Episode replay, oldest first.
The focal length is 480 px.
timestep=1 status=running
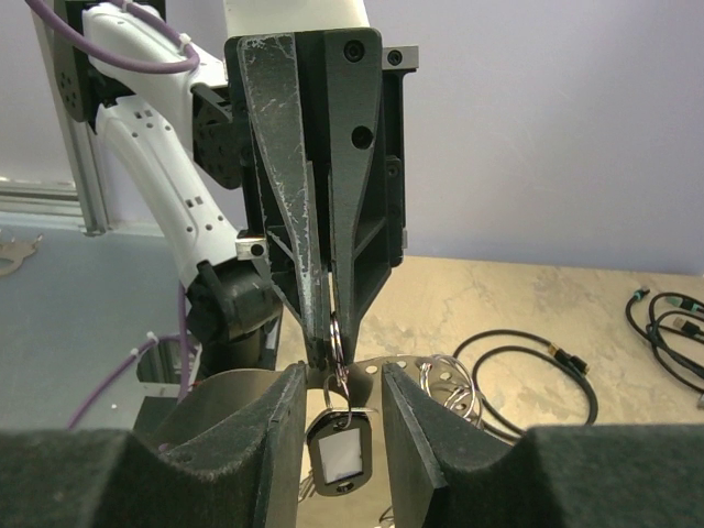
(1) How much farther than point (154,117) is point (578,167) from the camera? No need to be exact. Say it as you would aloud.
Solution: twenty-six centimetres
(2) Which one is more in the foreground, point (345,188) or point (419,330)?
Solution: point (345,188)
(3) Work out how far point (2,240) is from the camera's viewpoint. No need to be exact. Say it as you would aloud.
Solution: sixty-eight centimetres
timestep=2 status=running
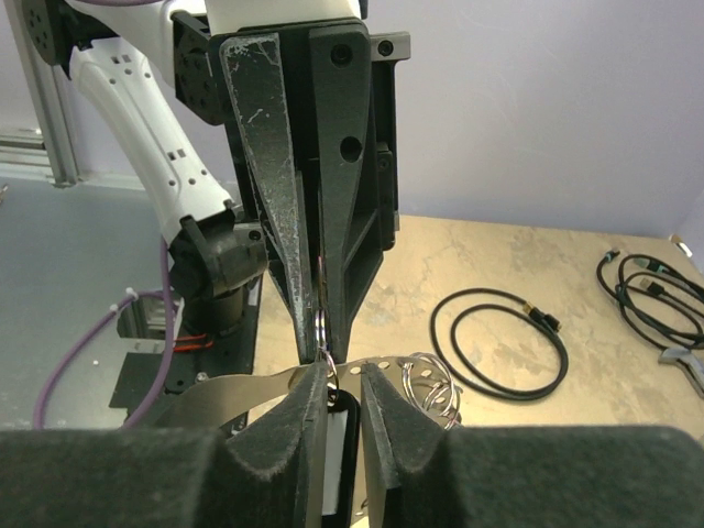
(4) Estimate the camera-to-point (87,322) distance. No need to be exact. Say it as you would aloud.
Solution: fifty-one centimetres
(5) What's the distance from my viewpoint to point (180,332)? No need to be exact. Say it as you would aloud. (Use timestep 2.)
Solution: fifty-two centimetres
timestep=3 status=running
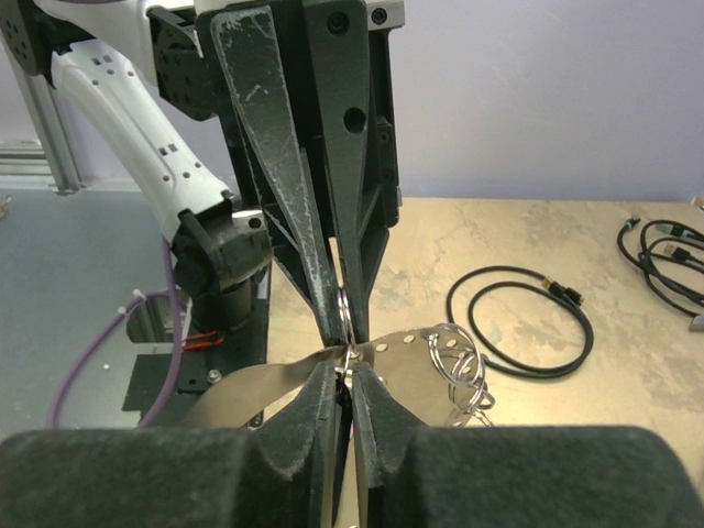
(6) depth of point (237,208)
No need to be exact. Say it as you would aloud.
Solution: forty-five centimetres
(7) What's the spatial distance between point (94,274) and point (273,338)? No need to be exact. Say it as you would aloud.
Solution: twenty-four centimetres
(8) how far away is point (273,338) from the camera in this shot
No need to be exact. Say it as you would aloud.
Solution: fifty-two centimetres
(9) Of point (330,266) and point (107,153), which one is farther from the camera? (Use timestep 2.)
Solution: point (107,153)
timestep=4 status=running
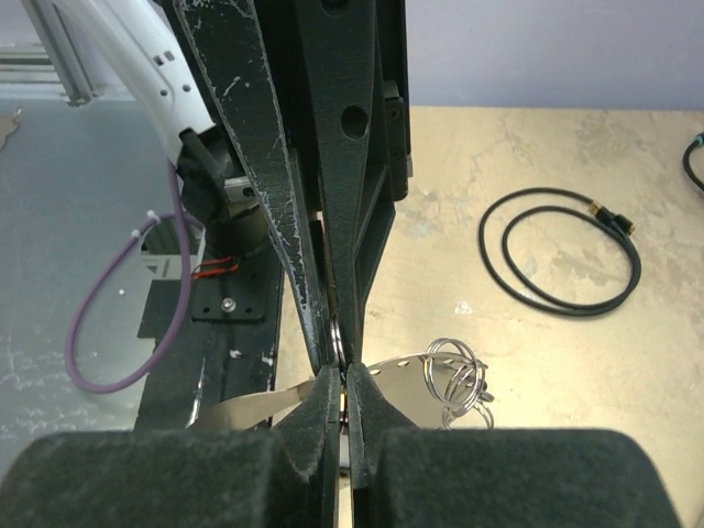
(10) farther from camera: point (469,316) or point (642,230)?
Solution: point (642,230)
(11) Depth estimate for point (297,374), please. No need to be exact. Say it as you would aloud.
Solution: forty-three centimetres
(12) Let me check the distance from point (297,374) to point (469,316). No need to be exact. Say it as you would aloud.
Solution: seventeen centimetres
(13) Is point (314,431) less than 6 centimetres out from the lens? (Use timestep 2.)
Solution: no
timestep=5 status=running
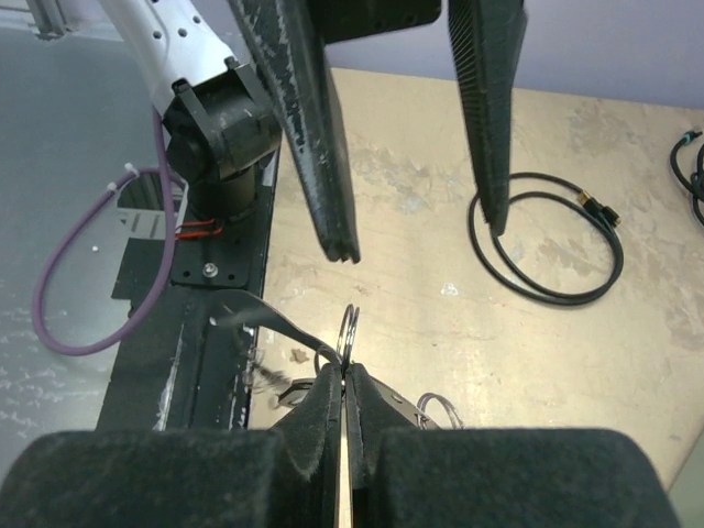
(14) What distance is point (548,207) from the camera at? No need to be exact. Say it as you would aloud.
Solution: fifty-five centimetres
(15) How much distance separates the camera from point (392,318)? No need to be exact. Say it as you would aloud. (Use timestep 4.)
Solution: forty-six centimetres
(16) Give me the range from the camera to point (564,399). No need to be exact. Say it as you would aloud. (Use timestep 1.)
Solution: fifty-six centimetres
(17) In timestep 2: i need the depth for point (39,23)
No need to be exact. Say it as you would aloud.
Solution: forty-three centimetres
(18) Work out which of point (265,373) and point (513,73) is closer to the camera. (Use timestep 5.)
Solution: point (513,73)
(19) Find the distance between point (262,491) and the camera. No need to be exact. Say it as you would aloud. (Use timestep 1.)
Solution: seven centimetres
